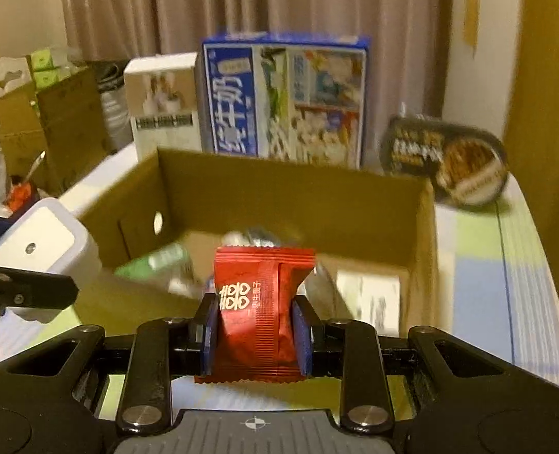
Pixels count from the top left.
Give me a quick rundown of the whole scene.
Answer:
A black gripper is holding a shiny red packet in front of an open cardboard box with several items inside. The box sits on a table with a pastel-coloured covering, and more packages stand behind it. There are curtains in the background.
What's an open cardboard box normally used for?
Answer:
It's used for storing or carrying things.
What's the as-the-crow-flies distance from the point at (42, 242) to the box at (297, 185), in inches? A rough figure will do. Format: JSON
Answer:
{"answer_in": 11}
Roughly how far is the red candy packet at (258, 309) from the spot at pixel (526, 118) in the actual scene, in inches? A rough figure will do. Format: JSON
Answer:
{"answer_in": 27}
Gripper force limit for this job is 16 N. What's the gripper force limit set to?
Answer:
16 N
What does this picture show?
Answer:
A gripper holding a red packet at an open cardboard box on a table, with other packages around it.
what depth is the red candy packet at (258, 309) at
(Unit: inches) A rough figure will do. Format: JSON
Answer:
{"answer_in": 5}
